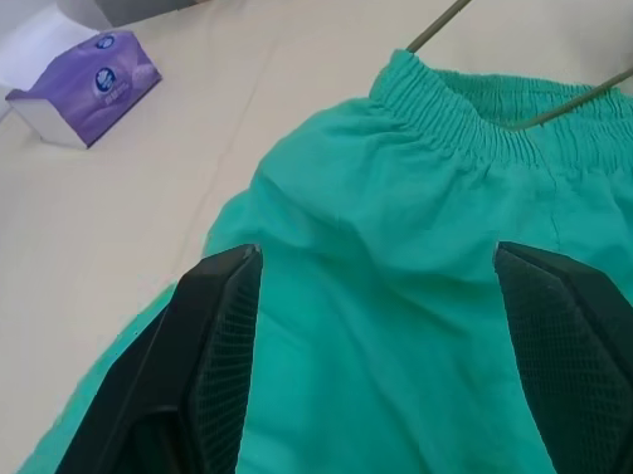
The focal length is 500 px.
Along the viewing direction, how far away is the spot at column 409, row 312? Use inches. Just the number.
7.4
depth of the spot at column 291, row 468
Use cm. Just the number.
18.0
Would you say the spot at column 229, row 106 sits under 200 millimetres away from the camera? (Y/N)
N.
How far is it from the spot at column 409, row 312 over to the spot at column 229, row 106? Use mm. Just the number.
324
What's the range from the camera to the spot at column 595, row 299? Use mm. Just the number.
71
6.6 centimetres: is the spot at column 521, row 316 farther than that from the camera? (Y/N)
Y.
